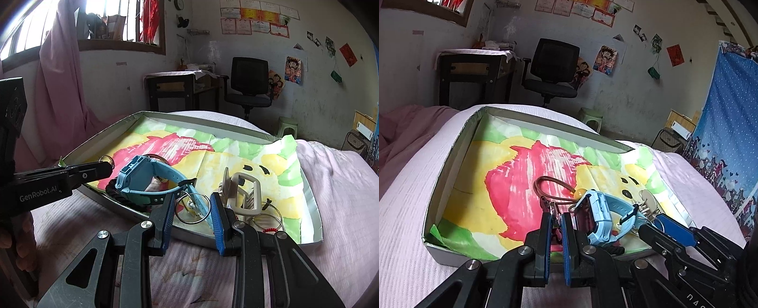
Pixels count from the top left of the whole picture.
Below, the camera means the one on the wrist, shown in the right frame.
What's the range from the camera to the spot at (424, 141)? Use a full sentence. The camera sees the spot at (424, 141) at a depth of 37 centimeters.
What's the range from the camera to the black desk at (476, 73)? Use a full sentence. The camera sees the black desk at (476, 73) at a depth of 74 centimeters.
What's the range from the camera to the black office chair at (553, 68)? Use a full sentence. The camera sees the black office chair at (553, 68) at a depth of 159 centimeters.
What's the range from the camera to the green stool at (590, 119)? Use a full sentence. The camera sees the green stool at (590, 119) at a depth of 179 centimeters.
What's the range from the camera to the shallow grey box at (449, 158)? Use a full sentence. The camera sees the shallow grey box at (449, 158) at a depth of 13 centimeters.
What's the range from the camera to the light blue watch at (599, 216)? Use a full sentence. The camera sees the light blue watch at (599, 216) at a depth of 12 centimeters.
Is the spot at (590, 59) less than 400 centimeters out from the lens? Yep.
